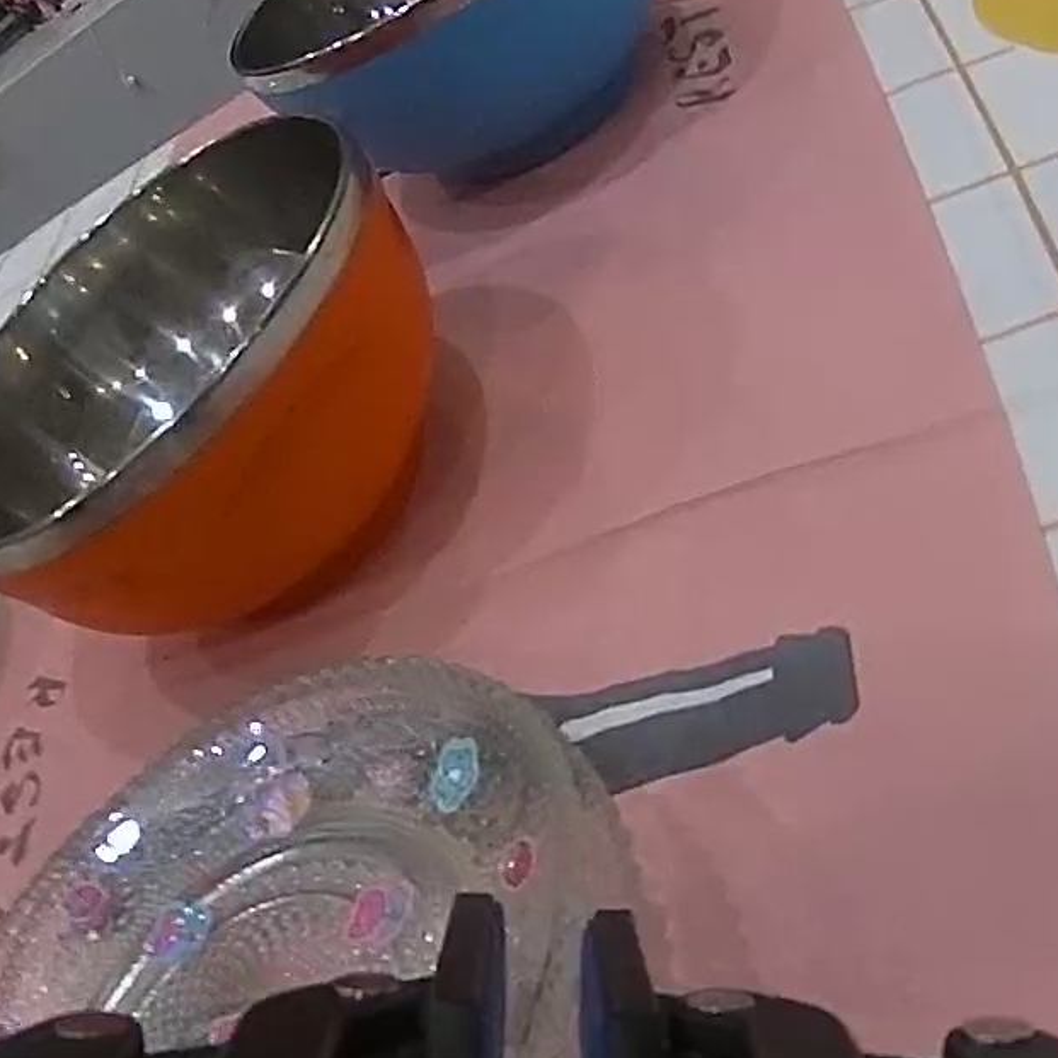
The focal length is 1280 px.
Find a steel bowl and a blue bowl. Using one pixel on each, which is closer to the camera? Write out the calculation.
Steel bowl: at (191, 419), depth ≈ 21.3 cm
Blue bowl: at (465, 28), depth ≈ 28.2 cm
Depths: 21.3 < 28.2
Closer: steel bowl
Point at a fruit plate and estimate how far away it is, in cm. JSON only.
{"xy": [305, 842], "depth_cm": 20.2}
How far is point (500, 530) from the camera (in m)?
0.26
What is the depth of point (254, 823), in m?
0.21
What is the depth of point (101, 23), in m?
1.39
